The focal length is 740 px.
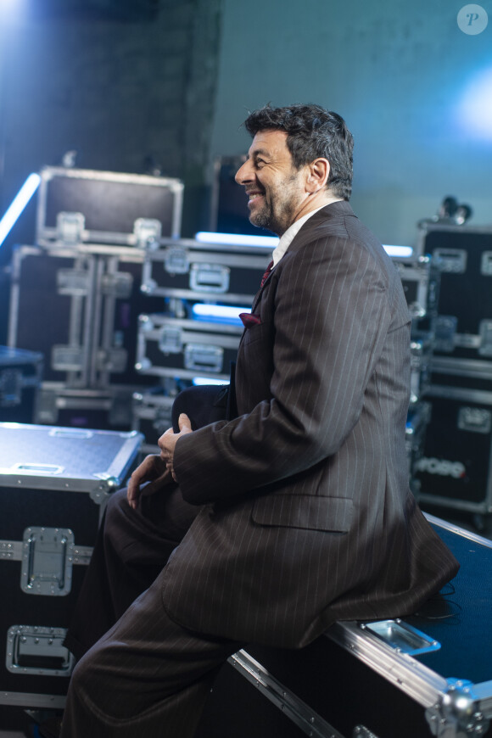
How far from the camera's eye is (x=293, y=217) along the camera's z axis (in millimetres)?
1564

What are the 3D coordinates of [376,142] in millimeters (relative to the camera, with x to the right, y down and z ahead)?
(903, -1574, 5125)

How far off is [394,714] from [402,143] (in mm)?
4460

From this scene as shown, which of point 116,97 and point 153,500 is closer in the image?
point 153,500

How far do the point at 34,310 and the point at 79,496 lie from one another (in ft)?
9.92

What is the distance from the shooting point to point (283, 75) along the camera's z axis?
5.37 metres

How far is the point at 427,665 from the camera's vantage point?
1221 millimetres

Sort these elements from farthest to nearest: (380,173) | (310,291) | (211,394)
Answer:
(380,173) → (211,394) → (310,291)

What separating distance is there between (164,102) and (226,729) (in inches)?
195

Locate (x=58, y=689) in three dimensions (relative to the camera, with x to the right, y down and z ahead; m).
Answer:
(-0.51, 0.87, 2.00)

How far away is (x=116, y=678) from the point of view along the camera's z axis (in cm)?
134

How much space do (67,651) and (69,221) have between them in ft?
10.9

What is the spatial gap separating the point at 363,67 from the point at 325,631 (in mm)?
4599

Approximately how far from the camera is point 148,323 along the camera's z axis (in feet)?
13.2

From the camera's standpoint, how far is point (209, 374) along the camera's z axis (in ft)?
12.8

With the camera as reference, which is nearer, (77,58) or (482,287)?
(482,287)

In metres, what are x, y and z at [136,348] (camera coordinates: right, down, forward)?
(-0.72, -0.14, 4.86)

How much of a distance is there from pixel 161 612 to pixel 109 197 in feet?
12.8

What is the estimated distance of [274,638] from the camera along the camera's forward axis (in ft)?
4.19

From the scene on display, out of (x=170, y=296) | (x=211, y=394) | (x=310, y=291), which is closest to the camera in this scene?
(x=310, y=291)

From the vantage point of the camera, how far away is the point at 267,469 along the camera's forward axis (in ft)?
4.19

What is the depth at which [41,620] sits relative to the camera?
1.99 meters

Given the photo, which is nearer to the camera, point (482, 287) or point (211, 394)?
point (211, 394)
